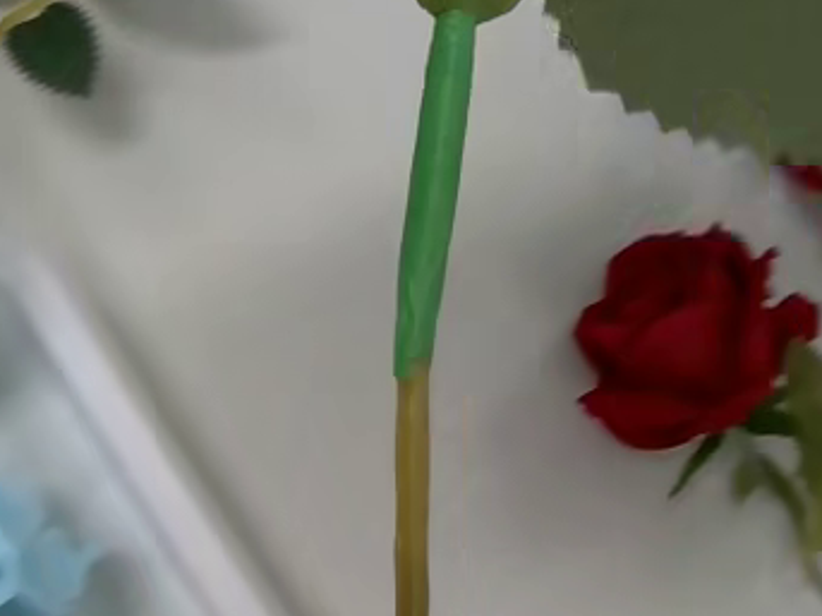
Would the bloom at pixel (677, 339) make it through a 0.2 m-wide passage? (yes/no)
yes
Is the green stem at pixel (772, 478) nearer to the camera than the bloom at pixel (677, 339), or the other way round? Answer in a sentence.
Of the bloom at pixel (677, 339) and the green stem at pixel (772, 478), nearest the camera position is the bloom.
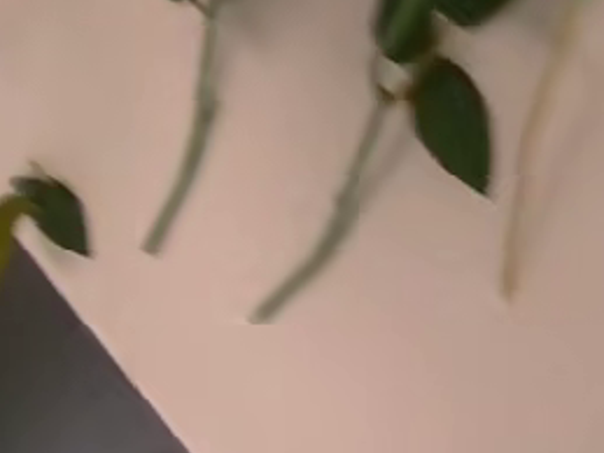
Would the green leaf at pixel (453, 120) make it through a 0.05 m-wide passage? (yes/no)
yes
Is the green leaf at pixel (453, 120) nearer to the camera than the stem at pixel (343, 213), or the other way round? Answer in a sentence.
Of the stem at pixel (343, 213) and the green leaf at pixel (453, 120), nearest the camera position is the green leaf.
